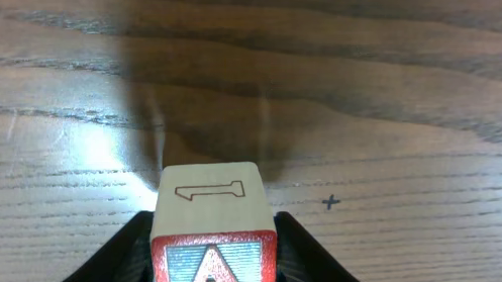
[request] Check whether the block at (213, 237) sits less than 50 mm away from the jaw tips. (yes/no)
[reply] Yes
